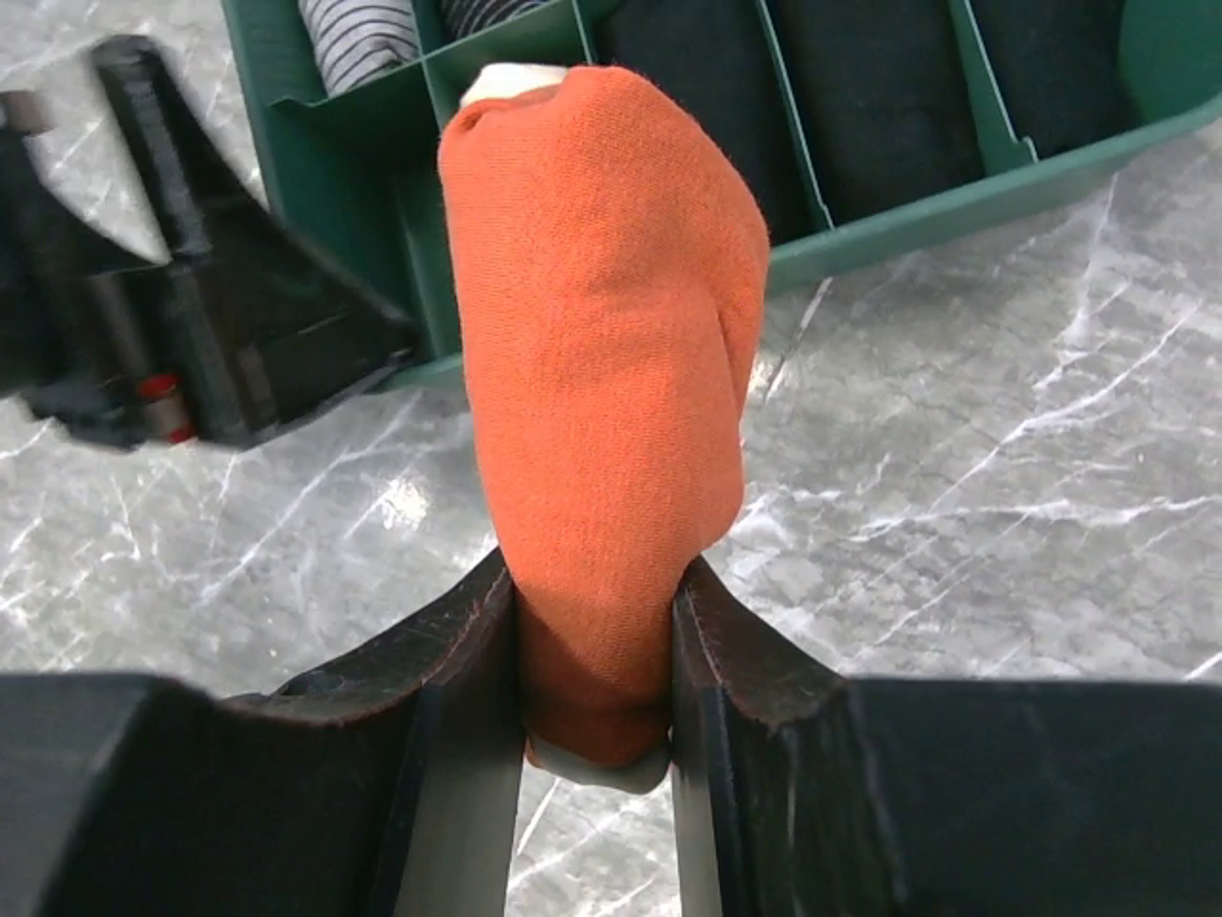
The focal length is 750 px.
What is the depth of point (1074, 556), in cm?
28.1
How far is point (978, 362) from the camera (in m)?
0.290
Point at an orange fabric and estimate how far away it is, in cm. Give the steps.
Pixel: (608, 237)
Edge pixels: (588, 68), (667, 728)
Span in the image = sqrt((667 - 588)^2 + (728 - 68)^2) = 665 px
Physical span: about 9.7 cm
Distance from the camera = focal length * physical span / span in the image = 750 * 9.7 / 665 = 10.9 cm
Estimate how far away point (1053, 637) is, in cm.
28.2
